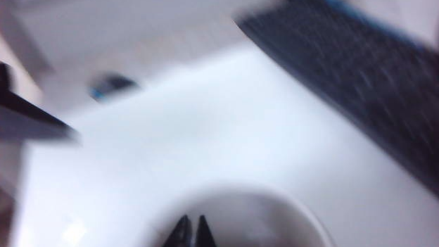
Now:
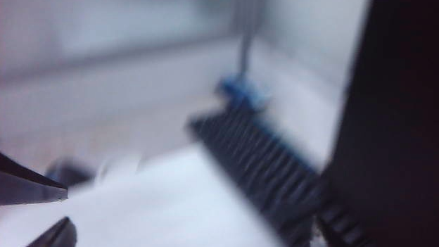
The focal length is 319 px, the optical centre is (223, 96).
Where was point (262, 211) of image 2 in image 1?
[338, 104]
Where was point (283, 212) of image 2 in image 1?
[370, 104]
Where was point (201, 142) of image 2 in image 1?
[255, 37]
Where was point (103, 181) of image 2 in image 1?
[148, 91]
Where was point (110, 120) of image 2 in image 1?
[157, 34]
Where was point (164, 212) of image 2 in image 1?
[215, 116]
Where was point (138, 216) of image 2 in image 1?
[185, 122]
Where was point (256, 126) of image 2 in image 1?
[326, 10]
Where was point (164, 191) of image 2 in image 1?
[214, 95]
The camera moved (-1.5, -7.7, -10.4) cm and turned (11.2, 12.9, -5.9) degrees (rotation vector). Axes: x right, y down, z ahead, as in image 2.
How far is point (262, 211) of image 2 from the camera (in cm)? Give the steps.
Same point in image 1: (338, 104)
Lens distortion: small
Corrected for the turn = (338, 104) rotated by (-11.2, -12.9, 5.9) degrees = (259, 174)
Parallax in y = 174 - 211 = -37 px
Pixels from centre = 174 - 96 = 78 px
Depth = (focal length × move down - pixels from centre × move ahead) / parallax = (319 × (-7.7) - 78 × (-10.4)) / (-37) = (-2456.3 - (-811.2)) / (-37) = -1645.1 / (-37) = 44.5 cm
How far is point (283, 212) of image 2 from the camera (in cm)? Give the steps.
Same point in image 1: (370, 104)
Lens distortion: small
Corrected for the turn = (370, 104) rotated by (-11.2, -12.9, 5.9) degrees = (288, 176)
Parallax in y = 176 - 212 = -36 px
Pixels from centre = 176 - 96 = 80 px
Depth = (focal length × move down - pixels from centre × move ahead) / parallax = (319 × (-7.7) - 80 × (-10.4)) / (-36) = (-2456.3 - (-832)) / (-36) = -1624.3 / (-36) = 45.1 cm
